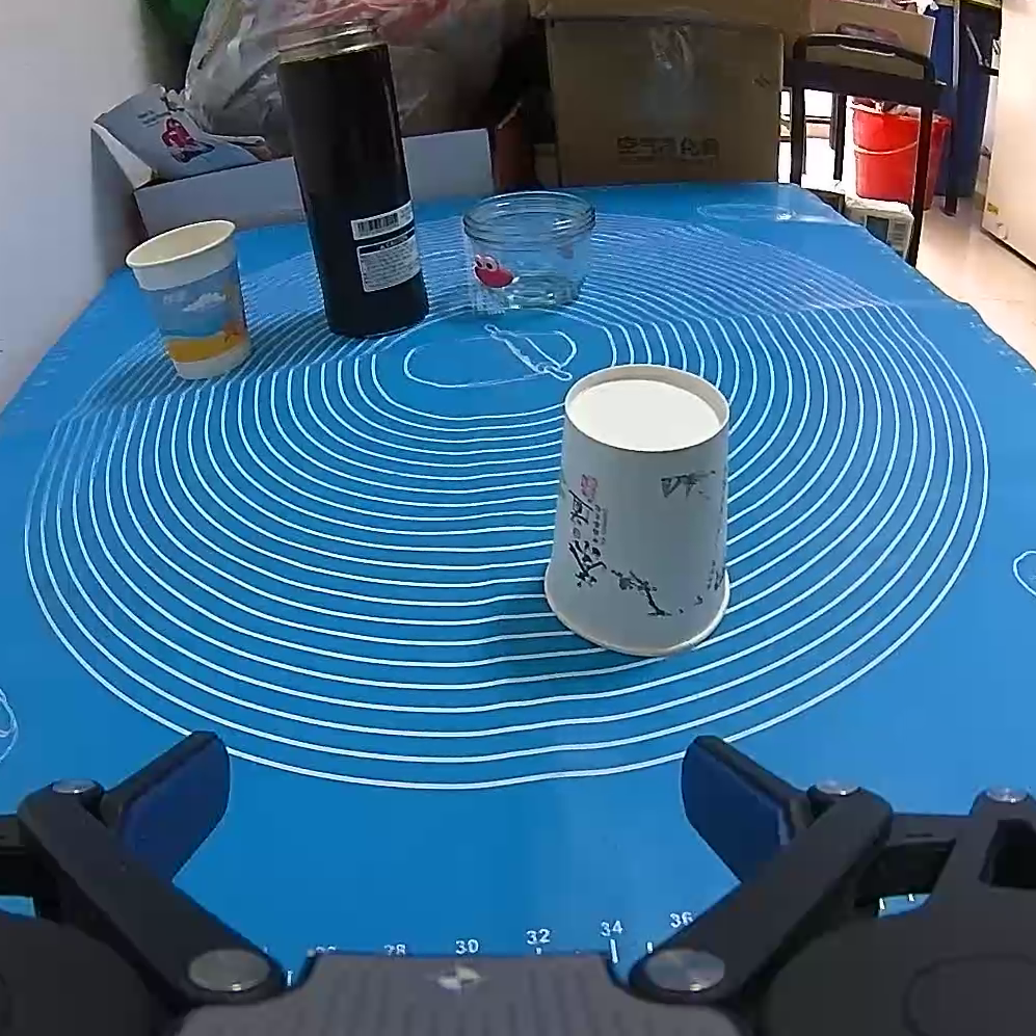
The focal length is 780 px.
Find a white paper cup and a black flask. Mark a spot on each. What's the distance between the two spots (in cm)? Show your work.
White paper cup: pixel (640, 513), depth ~ 22.8 cm
Black flask: pixel (354, 191), depth ~ 40.9 cm
Offset in the image plane ~ 22.9 cm
Depth offset = 40.9 - 22.8 = 18.1 cm
Straight-line distance = sqrt(offset in the image plane**2 + depth offset**2) = sqrt(22.9**2 + 18.1**2) = 29.2 cm
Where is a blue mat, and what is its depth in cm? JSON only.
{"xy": [354, 555], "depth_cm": 31.6}
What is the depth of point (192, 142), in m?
0.62
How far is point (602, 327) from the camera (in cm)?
44.4
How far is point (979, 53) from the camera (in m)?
1.59
